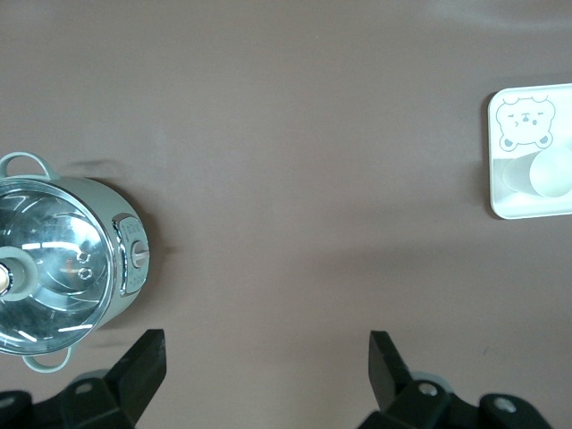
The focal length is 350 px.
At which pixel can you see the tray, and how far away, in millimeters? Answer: (534, 206), 598 millimeters
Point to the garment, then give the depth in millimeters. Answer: I can't find the garment in this picture.
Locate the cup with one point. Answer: (551, 172)
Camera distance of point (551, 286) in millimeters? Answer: About 618 millimeters
